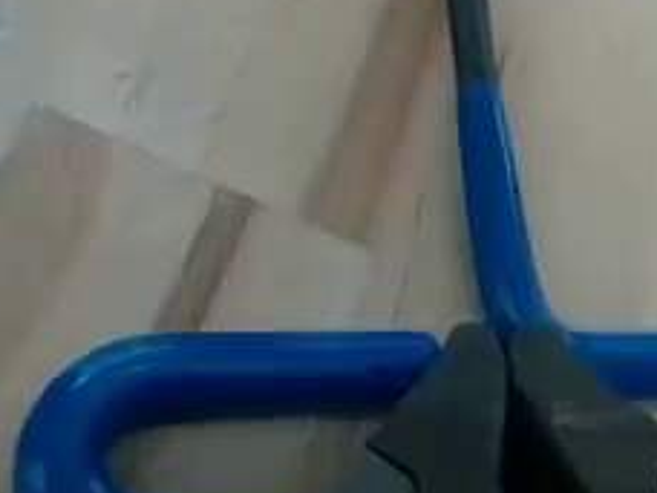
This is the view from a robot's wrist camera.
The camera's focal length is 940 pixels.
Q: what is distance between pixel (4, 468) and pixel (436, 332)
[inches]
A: 2.2 inches.
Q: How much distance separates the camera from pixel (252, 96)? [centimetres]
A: 13.4 centimetres.
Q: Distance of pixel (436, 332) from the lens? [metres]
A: 0.131 metres.
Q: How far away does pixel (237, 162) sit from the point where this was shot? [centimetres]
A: 13.0 centimetres.
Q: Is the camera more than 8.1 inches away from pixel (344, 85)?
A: No.
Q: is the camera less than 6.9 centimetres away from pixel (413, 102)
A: No.
